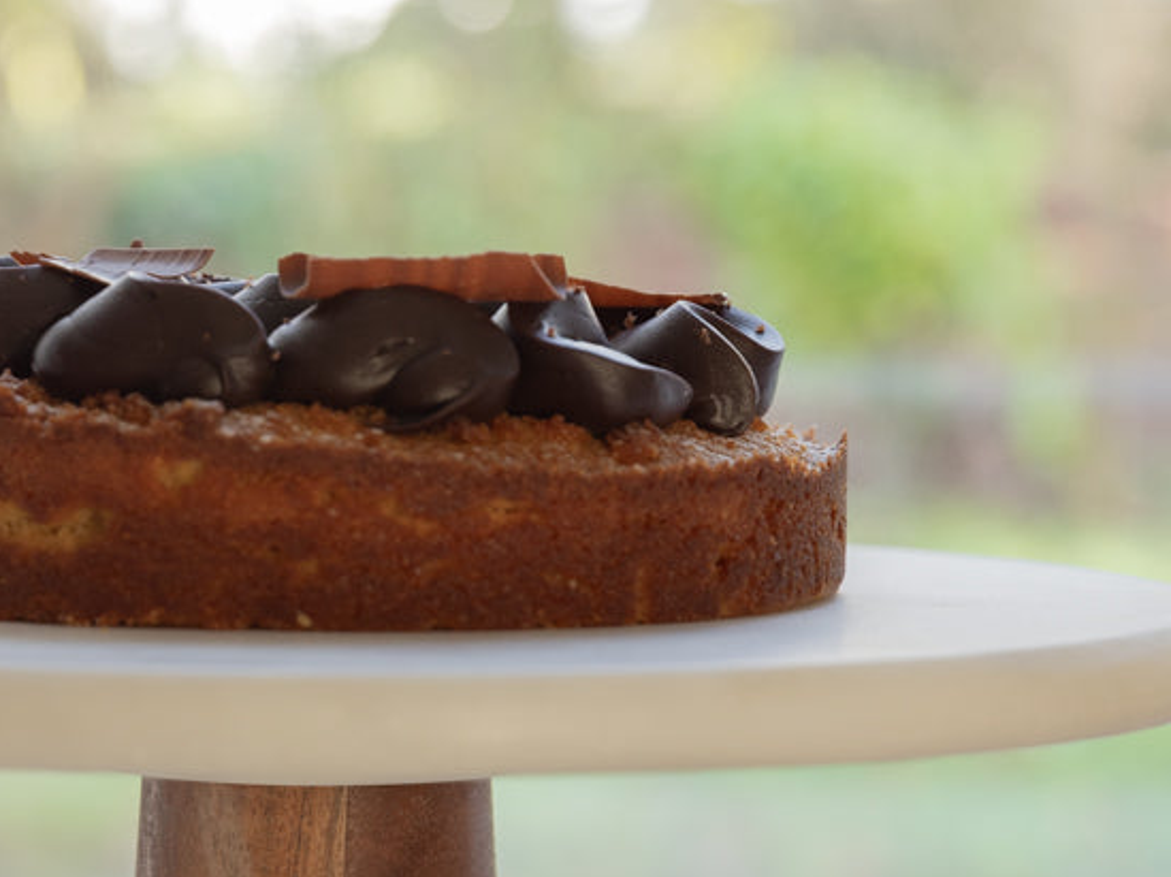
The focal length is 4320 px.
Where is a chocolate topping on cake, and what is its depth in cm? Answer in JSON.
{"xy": [327, 342], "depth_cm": 79.0}
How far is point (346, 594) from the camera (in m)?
0.783
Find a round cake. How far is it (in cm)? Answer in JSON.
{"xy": [308, 451], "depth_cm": 77.8}
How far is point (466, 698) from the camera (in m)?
0.685
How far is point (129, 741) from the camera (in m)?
0.685
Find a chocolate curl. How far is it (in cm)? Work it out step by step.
Position in the image: (429, 274)
Endpoints: (276, 274), (566, 274)
Apparent size = 566 - 276 = 290 px
Actual size ≈ 5.4 cm
Depth = focal length × actual size / apparent size = 4320 × 5.4 / 290 = 80.4 cm
